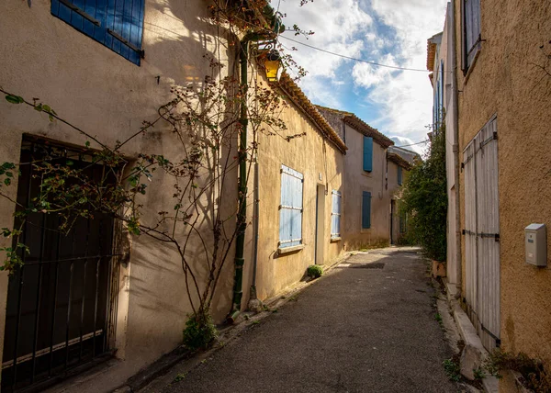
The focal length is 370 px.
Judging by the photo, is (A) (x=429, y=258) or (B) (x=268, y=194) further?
(A) (x=429, y=258)

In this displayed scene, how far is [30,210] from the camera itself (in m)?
2.34

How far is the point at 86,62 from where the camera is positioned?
2811 millimetres

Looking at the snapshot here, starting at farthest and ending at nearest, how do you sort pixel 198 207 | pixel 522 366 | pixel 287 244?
pixel 287 244 > pixel 198 207 > pixel 522 366

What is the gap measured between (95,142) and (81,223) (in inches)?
30.3

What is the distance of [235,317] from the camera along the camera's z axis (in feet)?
16.1

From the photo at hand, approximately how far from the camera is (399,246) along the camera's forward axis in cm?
1747

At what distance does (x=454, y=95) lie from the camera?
18.9ft

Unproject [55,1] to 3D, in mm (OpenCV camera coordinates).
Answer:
(-1522, -1351, 2570)

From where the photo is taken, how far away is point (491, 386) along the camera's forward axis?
3.00 m

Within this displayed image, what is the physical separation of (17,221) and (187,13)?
2.86m

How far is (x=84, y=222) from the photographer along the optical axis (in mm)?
3229

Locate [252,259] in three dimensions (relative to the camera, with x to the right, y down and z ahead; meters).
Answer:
(-0.35, 0.95, 5.59)

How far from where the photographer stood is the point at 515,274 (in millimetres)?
2770

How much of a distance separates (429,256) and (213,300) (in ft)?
18.4

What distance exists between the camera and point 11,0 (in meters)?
2.28

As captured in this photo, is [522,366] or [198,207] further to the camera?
[198,207]

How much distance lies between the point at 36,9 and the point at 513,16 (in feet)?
11.0

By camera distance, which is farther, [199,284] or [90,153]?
[199,284]

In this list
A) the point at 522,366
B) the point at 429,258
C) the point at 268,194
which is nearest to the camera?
the point at 522,366

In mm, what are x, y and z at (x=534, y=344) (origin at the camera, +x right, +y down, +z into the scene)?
(1641, 942, 2357)

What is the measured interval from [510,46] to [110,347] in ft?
13.5

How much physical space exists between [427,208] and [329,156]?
138 inches
